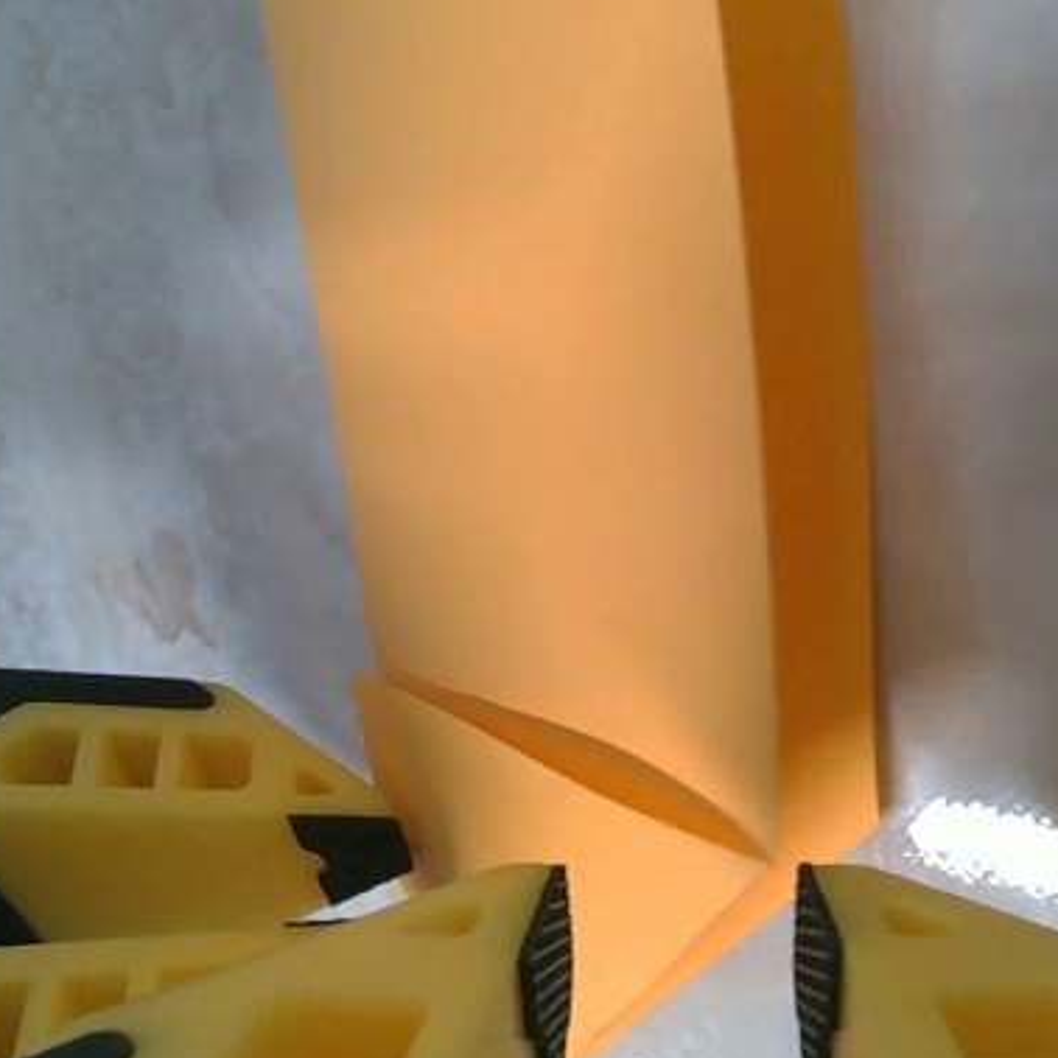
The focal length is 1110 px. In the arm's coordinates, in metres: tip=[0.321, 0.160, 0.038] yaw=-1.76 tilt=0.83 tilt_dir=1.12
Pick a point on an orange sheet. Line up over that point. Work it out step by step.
Orange sheet: at (555, 29)
Going straight down, the gripper lands at: (815, 840)
Offset right in the image ≈ -0.032 m
Offset up in the image ≈ 0.075 m
Image right, in the arm's axes = (cos(yaw), sin(yaw)) = (cos(-1.76), sin(-1.76)) = (-0.188, -0.982)
Image up, in the arm's axes = (-sin(yaw), cos(yaw)) = (0.982, -0.188)
Move = offset right × image right + offset up × image up = -0.032 × (-0.188, -0.982) + 0.075 × (0.982, -0.188) = (0.080, 0.017) m
Target = tip + move = (0.321, 0.160) + (0.080, 0.017) = (0.401, 0.177) m
Distance to move = √(0.080² + 0.017²) = 0.082 m
Lined up before the move (within 0.02 m)? 0.082 ≥ 0.02, so no
